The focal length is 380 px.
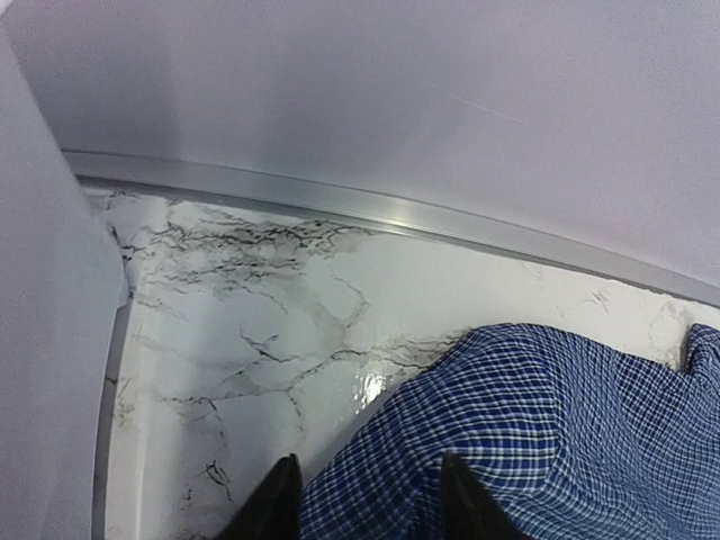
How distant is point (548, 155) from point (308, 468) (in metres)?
0.213

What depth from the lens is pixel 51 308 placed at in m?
0.113

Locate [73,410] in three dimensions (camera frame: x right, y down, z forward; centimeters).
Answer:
(-13.2, 6.0, 12.8)

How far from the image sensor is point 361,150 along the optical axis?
0.705 feet

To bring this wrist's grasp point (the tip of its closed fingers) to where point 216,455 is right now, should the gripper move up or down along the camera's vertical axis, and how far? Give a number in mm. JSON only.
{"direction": "down", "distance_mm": 37}

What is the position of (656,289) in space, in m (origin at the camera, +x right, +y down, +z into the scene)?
(0.240, 0.010, 0.252)

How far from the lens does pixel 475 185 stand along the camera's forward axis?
0.228 m

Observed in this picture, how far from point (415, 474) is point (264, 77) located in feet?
0.626

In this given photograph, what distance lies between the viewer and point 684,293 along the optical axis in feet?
0.850

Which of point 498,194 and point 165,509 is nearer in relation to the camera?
point 165,509

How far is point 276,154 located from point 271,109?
3.8 cm

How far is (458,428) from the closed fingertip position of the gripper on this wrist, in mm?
50

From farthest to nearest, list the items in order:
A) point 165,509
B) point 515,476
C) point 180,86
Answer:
1. point 180,86
2. point 165,509
3. point 515,476

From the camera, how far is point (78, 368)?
0.134m

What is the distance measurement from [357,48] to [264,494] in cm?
17.1

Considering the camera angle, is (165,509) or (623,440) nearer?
(165,509)

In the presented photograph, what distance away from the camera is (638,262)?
0.860ft

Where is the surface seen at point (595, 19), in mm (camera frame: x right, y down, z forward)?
(94, -106, 112)

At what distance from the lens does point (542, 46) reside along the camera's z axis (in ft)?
0.433

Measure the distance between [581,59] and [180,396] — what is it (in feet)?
0.834

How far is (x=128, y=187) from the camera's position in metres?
0.215

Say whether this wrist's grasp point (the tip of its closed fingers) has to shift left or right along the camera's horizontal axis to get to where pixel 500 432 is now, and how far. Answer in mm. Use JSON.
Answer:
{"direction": "right", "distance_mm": 50}

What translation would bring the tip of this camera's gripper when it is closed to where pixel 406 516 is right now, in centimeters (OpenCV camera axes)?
(1.3, 3.0, 2.0)

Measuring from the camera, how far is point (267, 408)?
0.181 metres

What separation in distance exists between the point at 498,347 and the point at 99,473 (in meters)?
0.221

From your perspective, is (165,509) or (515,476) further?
(165,509)

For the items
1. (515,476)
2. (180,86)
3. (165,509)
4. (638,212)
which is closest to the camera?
(515,476)
